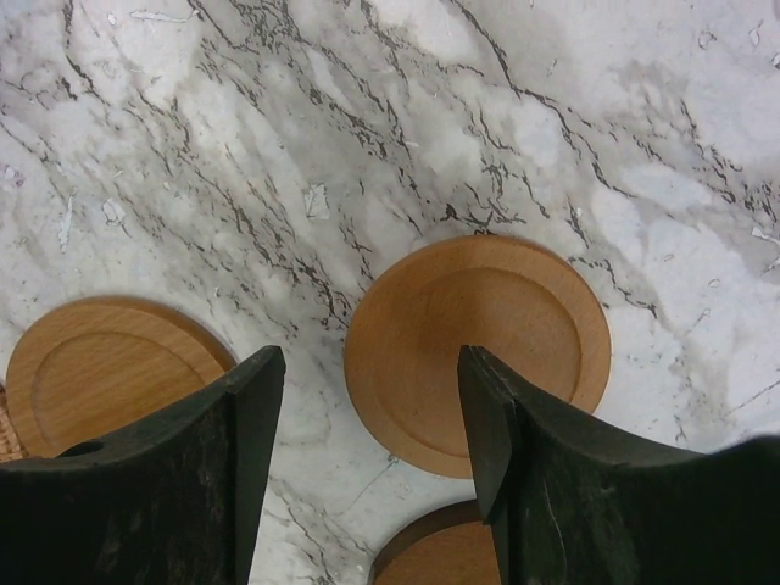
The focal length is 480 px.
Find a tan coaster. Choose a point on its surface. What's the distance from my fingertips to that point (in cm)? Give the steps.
Where the fingertips would meet: pixel (370, 353), depth ≈ 14.9 cm
Tan coaster: pixel (500, 293), depth ≈ 15.7 cm
Ahead = object depth − fingertip depth = 15.7 − 14.9 = 0.8 cm
Right of the fingertips ≈ 4.2 cm
Down from the fingertips ≈ -1.9 cm
Straight-line distance = √(ahead² + right² + down²) = √(0.8² + 4.2² + (-1.9)²) = 4.7 cm
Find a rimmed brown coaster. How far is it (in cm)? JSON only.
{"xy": [445, 547], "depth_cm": 18.6}
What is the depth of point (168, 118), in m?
0.148
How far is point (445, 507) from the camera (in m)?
0.189
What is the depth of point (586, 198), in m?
0.151
